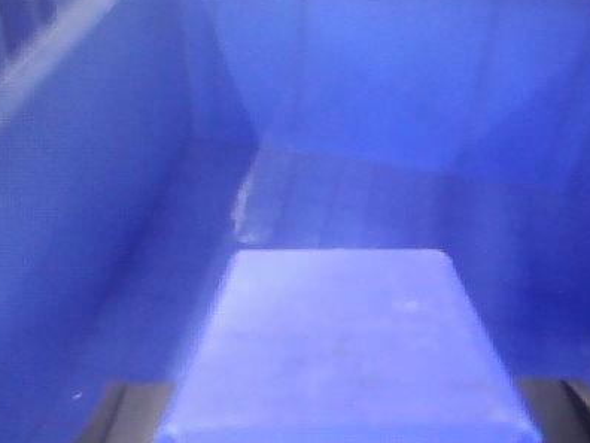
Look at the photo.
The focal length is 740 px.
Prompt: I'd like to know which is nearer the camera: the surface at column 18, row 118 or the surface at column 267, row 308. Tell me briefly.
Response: The surface at column 267, row 308.

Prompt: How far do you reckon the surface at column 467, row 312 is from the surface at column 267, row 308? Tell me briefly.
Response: My estimate is 1.1 in.

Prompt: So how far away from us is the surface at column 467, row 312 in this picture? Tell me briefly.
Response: That's 3.9 in.

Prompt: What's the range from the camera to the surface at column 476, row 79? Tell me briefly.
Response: Maybe 21.2 in.

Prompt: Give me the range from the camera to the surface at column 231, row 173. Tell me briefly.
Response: I'd estimate 22.7 in.

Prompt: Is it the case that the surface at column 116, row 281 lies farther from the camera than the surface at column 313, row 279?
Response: yes

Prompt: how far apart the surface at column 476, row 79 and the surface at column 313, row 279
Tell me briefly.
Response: My estimate is 18.1 in.

